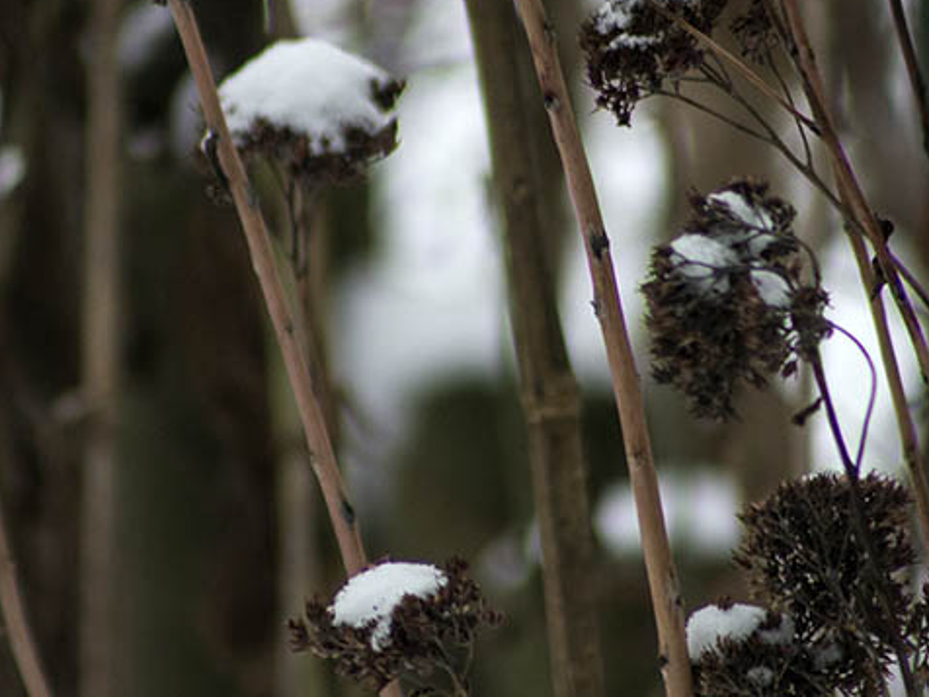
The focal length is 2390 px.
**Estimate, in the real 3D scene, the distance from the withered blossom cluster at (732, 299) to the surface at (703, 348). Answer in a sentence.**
The withered blossom cluster at (732, 299) and the surface at (703, 348) sit about 17 mm from each other.

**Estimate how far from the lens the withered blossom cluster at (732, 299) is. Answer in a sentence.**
Seen from the camera, the withered blossom cluster at (732, 299) lies at a depth of 632 mm.

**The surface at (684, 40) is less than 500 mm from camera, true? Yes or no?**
no

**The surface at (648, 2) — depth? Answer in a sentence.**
The camera is separated from the surface at (648, 2) by 631 mm.

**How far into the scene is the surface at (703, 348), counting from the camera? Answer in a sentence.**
The picture puts the surface at (703, 348) at a depth of 639 mm.

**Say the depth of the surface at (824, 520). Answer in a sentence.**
The estimated depth of the surface at (824, 520) from the camera is 627 mm.

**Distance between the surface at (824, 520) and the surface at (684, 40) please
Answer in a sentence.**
The actual distance between the surface at (824, 520) and the surface at (684, 40) is close to 133 mm.

